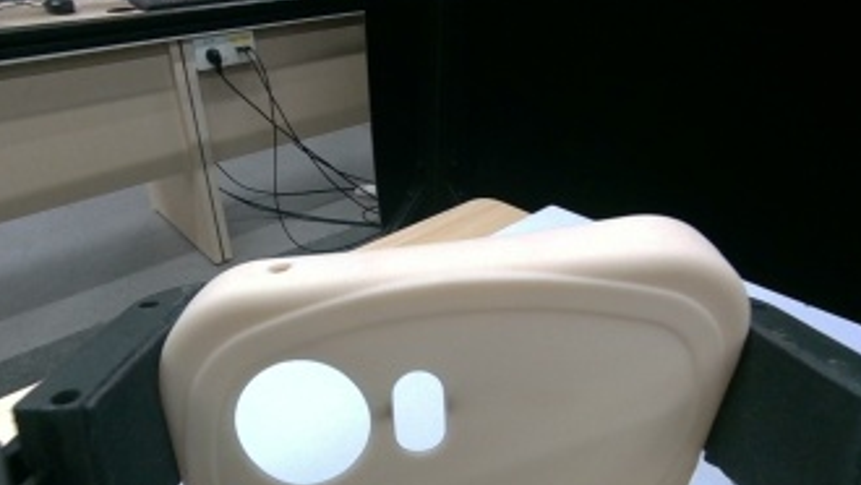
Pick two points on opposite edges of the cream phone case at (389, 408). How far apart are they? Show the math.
True size ~ 8.0 cm
Endpoints: (169, 417), (721, 395)
Size in the image = sqrt((721 - 169)**2 + (417 - 395)**2) = 552 px
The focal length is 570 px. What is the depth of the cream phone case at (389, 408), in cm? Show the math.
Distance = focal length * true size / size in the image = 570 * 8.0 / 552 = 8.3 cm
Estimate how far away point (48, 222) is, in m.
2.12
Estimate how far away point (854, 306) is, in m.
0.88
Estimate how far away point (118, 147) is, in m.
1.50
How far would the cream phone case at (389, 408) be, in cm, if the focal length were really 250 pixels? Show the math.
Distance = focal length * true size / size in the image = 250 * 8.0 / 552 = 3.6 cm
